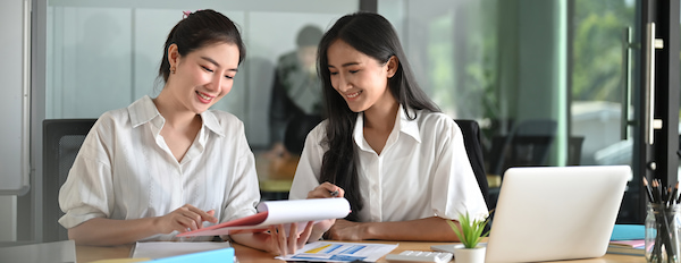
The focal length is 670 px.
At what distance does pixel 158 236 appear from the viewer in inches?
68.7

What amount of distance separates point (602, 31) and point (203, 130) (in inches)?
105

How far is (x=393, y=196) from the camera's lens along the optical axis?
2.01 m

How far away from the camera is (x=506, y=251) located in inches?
54.1

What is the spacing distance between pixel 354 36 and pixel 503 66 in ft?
6.14

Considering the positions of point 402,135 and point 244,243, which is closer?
point 244,243

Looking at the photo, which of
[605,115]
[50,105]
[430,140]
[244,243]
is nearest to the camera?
[244,243]

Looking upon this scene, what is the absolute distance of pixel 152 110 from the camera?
1801 millimetres

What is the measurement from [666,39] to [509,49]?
0.84 m

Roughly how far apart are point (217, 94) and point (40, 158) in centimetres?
167

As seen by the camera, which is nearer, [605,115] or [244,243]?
[244,243]

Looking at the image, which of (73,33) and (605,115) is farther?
(605,115)

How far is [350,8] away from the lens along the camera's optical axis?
343 centimetres

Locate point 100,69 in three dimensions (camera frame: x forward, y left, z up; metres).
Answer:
(3.14, 1.13, 0.29)

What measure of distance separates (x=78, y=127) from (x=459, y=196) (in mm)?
1139

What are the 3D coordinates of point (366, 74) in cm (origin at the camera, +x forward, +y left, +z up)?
(196, -8, 17)

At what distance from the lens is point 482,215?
69.5 inches

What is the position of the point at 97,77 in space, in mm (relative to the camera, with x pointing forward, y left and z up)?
(3145, 1149, 254)

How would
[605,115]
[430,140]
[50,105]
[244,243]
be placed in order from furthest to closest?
[605,115]
[50,105]
[430,140]
[244,243]

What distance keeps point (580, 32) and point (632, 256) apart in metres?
2.43

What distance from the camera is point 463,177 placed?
1928mm

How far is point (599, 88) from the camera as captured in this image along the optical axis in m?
3.74

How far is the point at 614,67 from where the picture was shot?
371 cm
